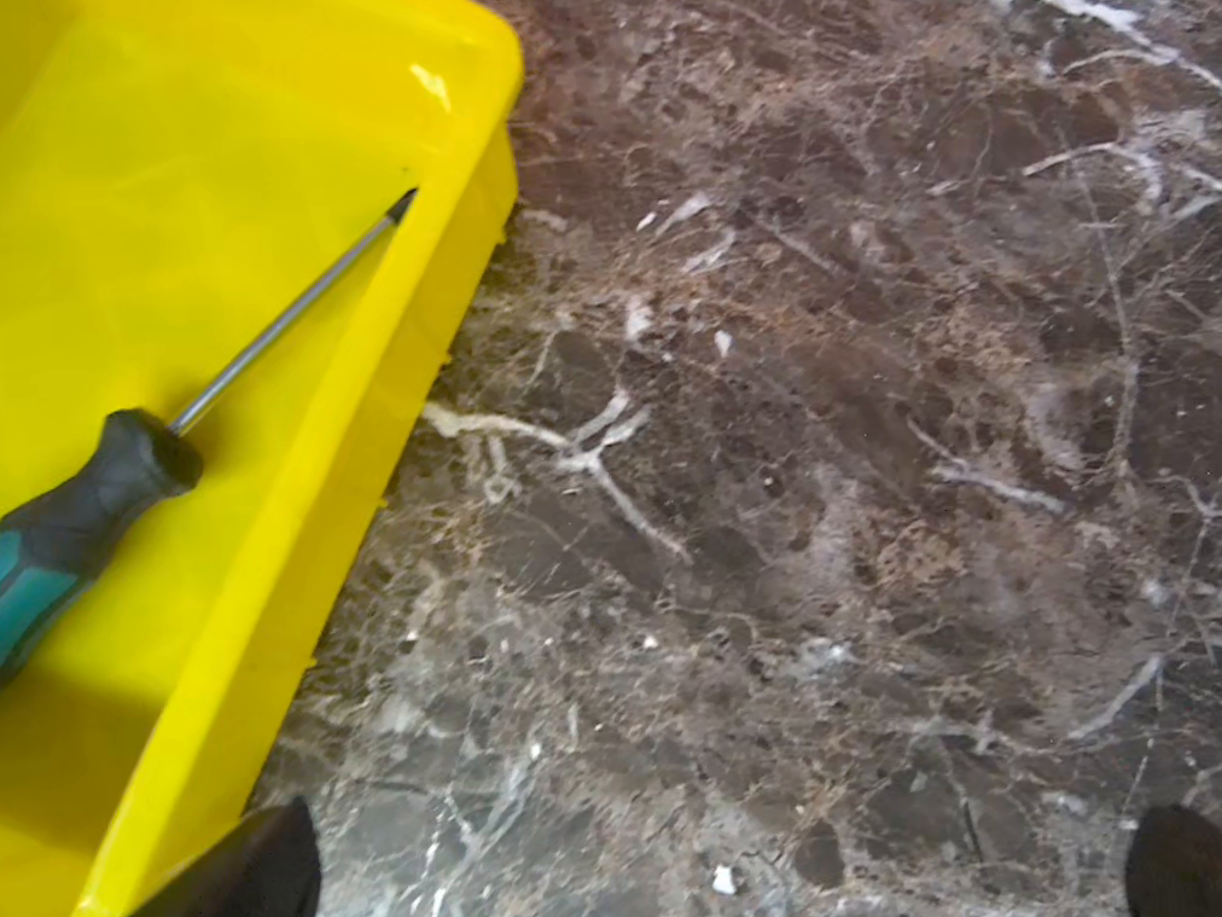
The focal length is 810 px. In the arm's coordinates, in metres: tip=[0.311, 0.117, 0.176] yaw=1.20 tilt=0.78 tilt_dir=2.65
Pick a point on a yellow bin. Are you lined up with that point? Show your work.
Yellow bin: pixel (53, 100)
Going straight down, the gripper lands at: (656, 722)
Offset right in the picture ≈ -0.199 m
Offset up in the picture ≈ 0.174 m
Picture right, in the arm's axes = (cos(yaw), sin(yaw)) = (cos(1.20), sin(1.20)) = (0.362, 0.932)
Picture up, in the arm's axes = (-sin(yaw), cos(yaw)) = (-0.932, 0.362)
Move = offset right × picture right + offset up × picture up = -0.199 × (0.362, 0.932) + 0.174 × (-0.932, 0.362) = (-0.234, -0.122) m
Goal = tip + move = (0.311, 0.117) + (-0.234, -0.122) = (0.077, -0.005) m
Distance to move = √((-0.234)² + (-0.122)²) = 0.264 m
Lined up (within 0.02 m)? 0.264 ≥ 0.02, so no
